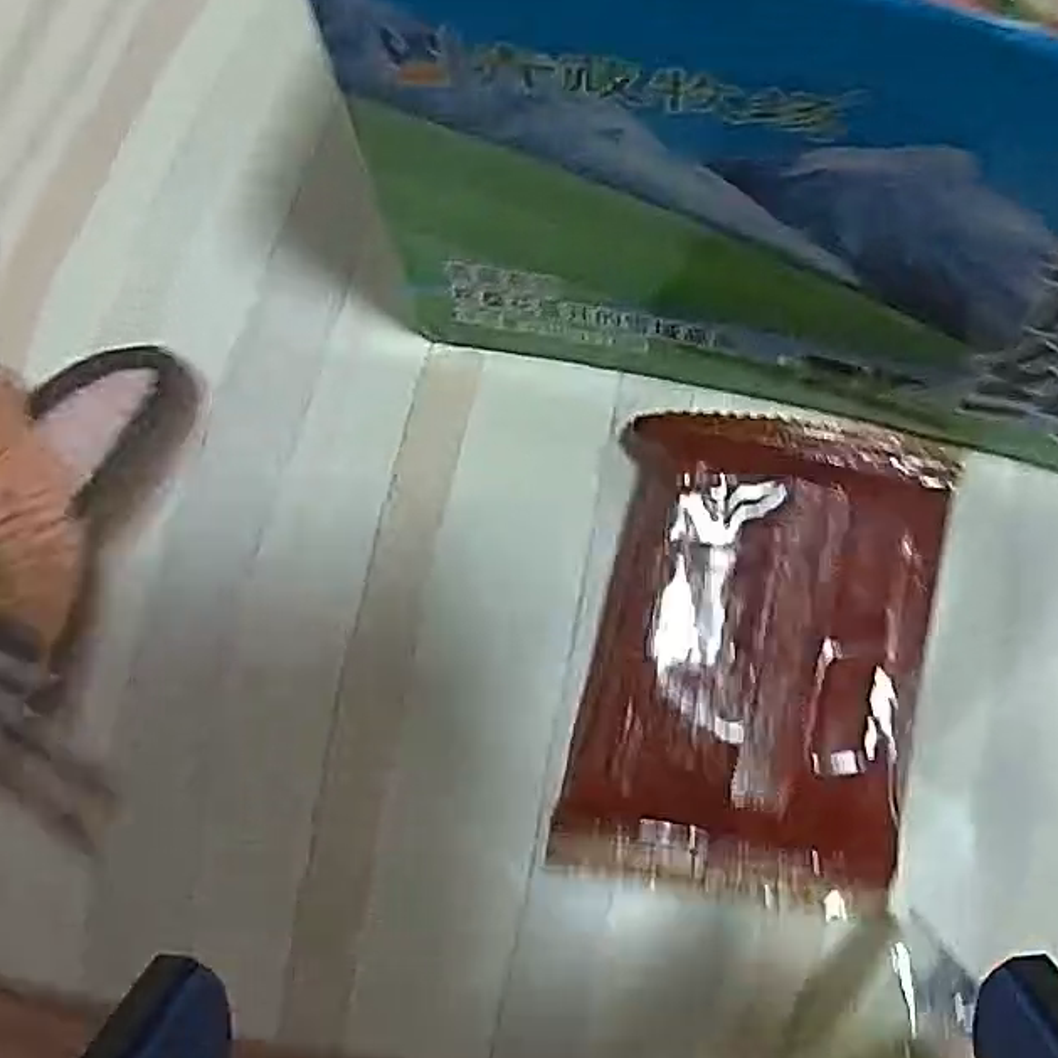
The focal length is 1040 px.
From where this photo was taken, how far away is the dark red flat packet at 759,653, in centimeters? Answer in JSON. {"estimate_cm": 18.5}
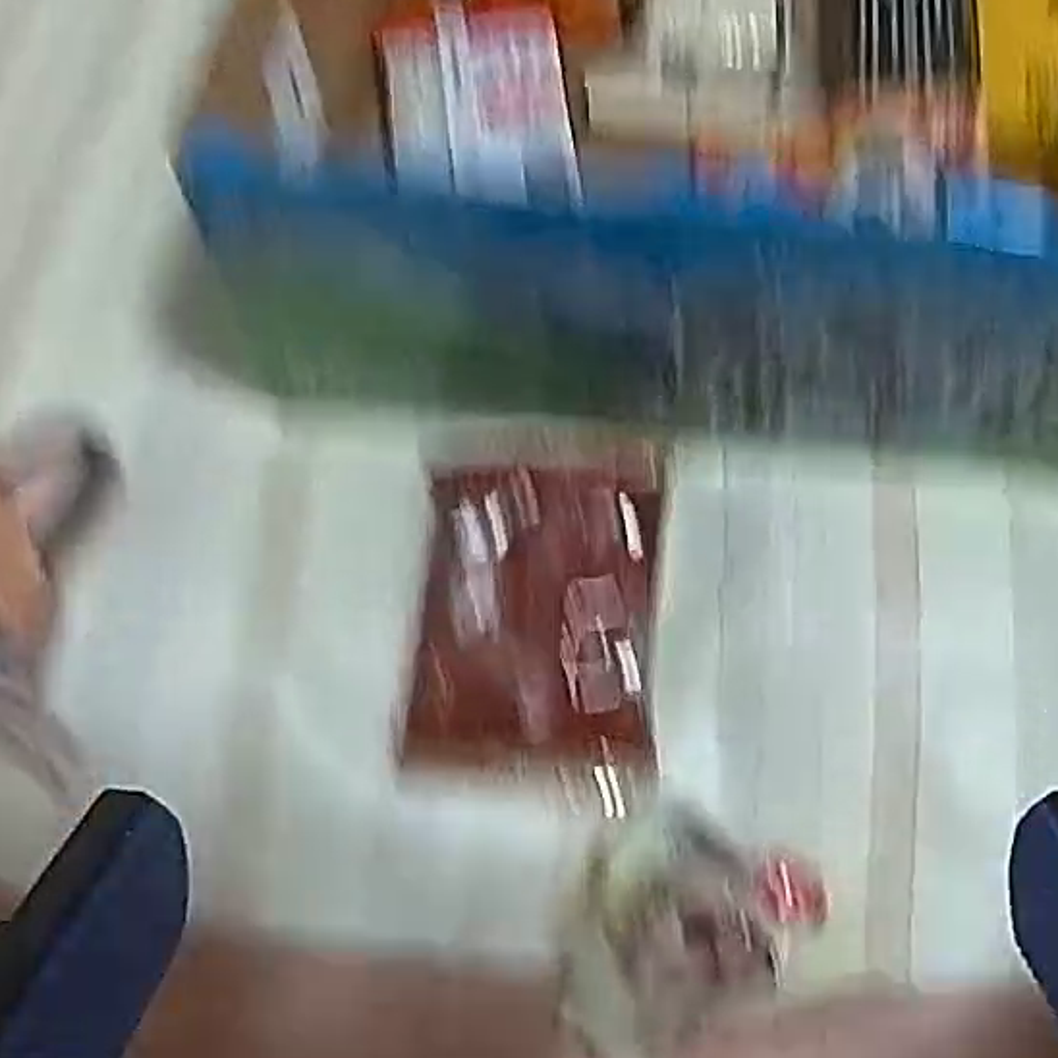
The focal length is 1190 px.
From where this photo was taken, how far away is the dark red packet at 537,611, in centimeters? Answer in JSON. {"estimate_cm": 29.6}
